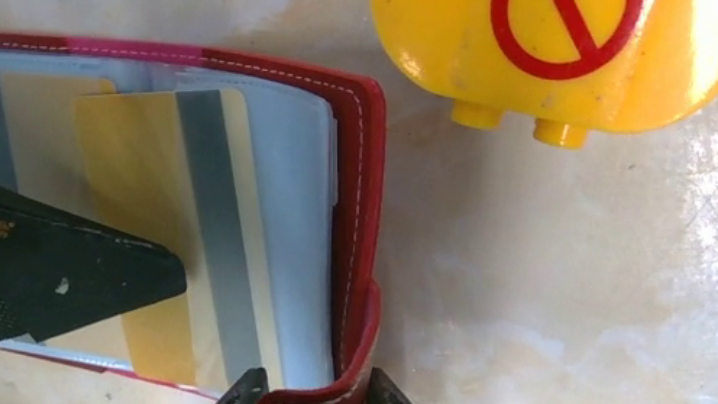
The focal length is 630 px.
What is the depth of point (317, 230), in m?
0.153
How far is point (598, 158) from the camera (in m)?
0.140
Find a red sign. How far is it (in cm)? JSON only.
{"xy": [594, 49], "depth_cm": 10.3}
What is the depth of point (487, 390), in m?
0.172
